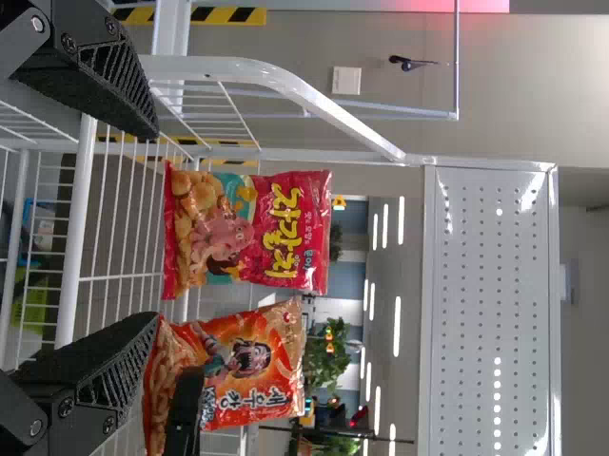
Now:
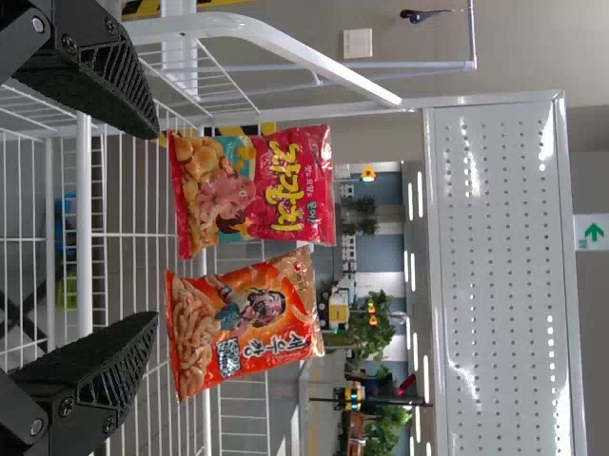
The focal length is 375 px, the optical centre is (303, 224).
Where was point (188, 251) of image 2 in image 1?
[173, 291]
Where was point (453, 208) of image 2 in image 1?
[447, 268]
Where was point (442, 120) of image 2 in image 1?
[443, 179]
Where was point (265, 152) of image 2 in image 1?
[266, 194]
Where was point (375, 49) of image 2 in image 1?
[363, 89]
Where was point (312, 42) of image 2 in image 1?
[302, 73]
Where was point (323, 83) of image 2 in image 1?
[310, 115]
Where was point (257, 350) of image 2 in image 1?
[234, 402]
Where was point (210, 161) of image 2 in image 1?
[208, 199]
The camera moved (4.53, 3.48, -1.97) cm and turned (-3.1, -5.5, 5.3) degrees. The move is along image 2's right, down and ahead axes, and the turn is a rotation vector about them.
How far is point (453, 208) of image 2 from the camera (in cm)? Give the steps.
Same point in image 1: (447, 268)
Lens distortion: small
With the camera's turn undone = (447, 268) rotated by (3.1, 5.5, -5.3) degrees = (492, 233)
Shift in x = 492 - 453 = 39 px
Pixels from centre = 492 - 303 = 189 px
Depth = (focal length * move right - pixels from centre * move ahead) / shift = (375 * 4.53 - 189 * (-1.97)) / 39 = (1698.75 - (-372.33)) / 39 = 2071.08 / 39 = 53.1 cm
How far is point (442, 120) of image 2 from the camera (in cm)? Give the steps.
Same point in image 1: (443, 179)
Lens distortion: small
With the camera's turn undone = (443, 179) rotated by (3.1, 5.5, -5.3) degrees = (481, 141)
Shift in x = 481 - 442 = 39 px
Pixels from centre = 481 - 303 = 178 px
Depth = (focal length * move right - pixels from centre * move ahead) / shift = (375 * 4.53 - 178 * (-1.97)) / 39 = (1698.75 - (-350.66)) / 39 = 2049.41 / 39 = 52.5 cm
